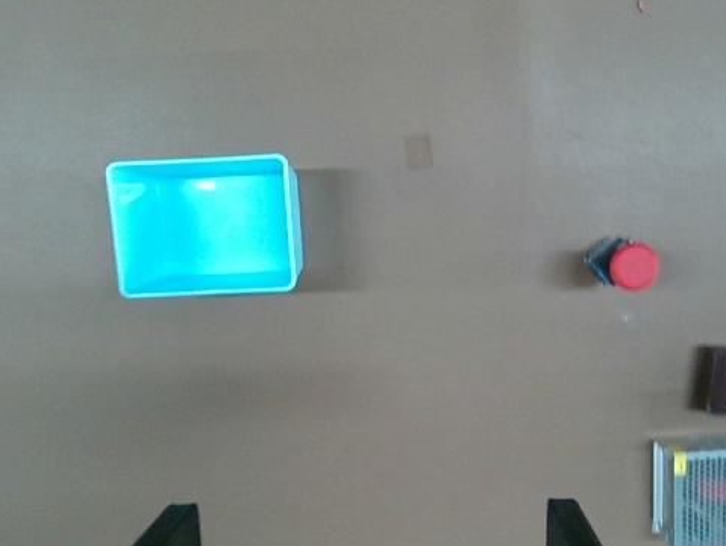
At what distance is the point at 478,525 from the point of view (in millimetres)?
559

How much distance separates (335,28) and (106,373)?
38.2 centimetres

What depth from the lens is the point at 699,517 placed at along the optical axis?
1.666 feet

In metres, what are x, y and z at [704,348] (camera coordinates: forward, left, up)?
(0.521, -0.320, -0.070)

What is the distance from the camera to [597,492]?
1.789 feet

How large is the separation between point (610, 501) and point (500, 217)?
11.68 inches

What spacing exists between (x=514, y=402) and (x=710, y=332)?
0.19 m

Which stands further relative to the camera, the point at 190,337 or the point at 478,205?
the point at 190,337

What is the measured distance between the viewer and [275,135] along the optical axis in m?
0.54

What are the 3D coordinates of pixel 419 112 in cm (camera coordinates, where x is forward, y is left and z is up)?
(52.3, -5.0, 14.1)

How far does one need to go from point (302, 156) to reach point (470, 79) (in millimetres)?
164

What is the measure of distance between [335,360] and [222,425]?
12.8 centimetres

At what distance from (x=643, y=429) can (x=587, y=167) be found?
0.26m

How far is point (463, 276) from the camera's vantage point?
53.5 centimetres

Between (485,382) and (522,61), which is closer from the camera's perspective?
(522,61)

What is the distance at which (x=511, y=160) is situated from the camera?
52.0cm

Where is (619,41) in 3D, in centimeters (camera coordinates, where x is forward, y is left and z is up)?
(50.0, -22.4, 20.2)

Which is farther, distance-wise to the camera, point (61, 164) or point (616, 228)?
point (61, 164)

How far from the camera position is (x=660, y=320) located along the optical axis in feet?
1.72

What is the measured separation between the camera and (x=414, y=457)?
55.7 cm

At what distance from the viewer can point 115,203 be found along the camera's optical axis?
48.2cm
